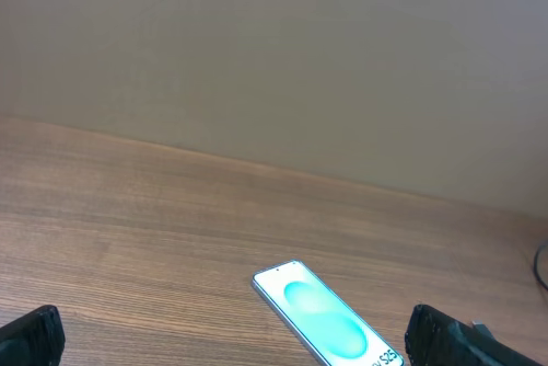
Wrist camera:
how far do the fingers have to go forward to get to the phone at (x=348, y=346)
roughly 6.0 inches
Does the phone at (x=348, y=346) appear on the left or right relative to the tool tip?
right
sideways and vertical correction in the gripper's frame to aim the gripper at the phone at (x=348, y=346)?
right by 3.8 inches and down by 7.2 inches
